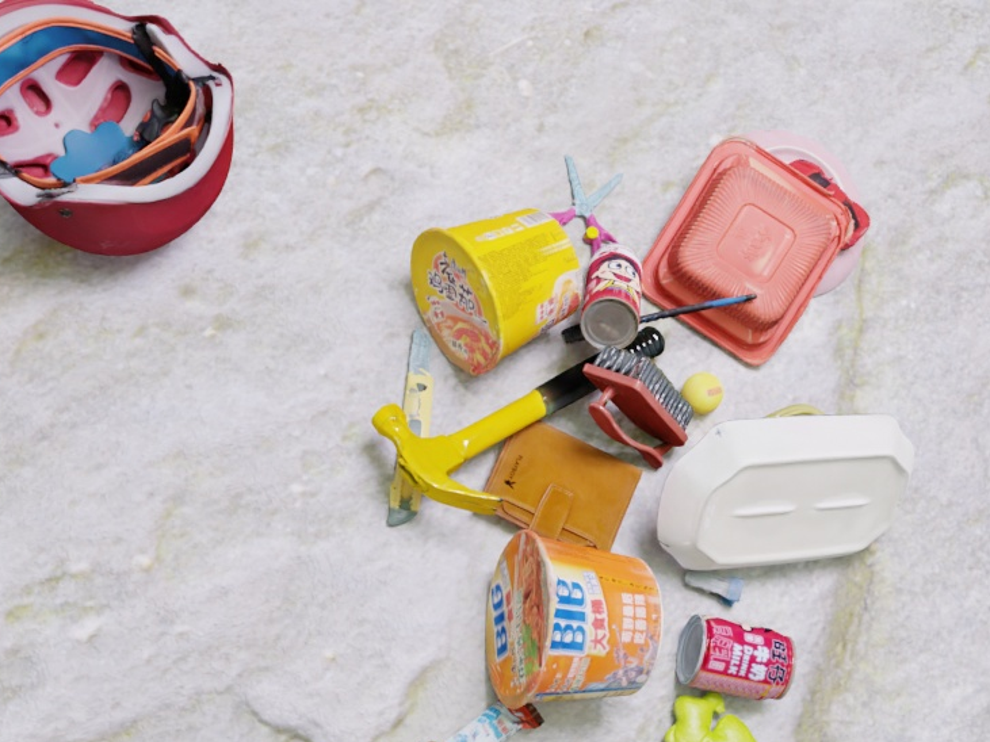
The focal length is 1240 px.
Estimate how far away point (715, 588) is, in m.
1.16
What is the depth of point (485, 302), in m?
1.08
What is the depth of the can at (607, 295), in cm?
116.1
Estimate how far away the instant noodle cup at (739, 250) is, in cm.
120.9
